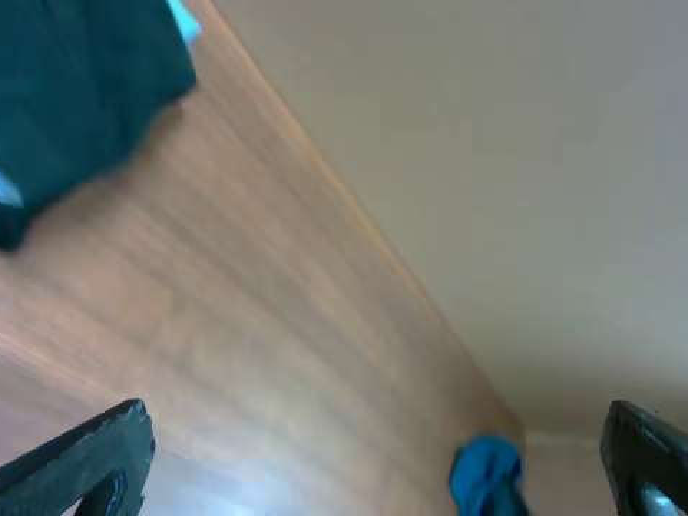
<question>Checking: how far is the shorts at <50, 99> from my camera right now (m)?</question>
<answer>About 0.271 meters.</answer>
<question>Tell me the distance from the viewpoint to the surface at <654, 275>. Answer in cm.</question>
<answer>About 57.7 centimeters.</answer>
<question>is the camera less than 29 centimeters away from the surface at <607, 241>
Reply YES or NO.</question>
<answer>NO.</answer>
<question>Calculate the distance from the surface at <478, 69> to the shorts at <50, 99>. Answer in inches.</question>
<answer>About 14.1 inches.</answer>
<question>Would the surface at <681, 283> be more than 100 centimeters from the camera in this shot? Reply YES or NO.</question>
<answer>NO.</answer>
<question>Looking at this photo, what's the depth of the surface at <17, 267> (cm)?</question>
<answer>About 31.1 centimeters.</answer>
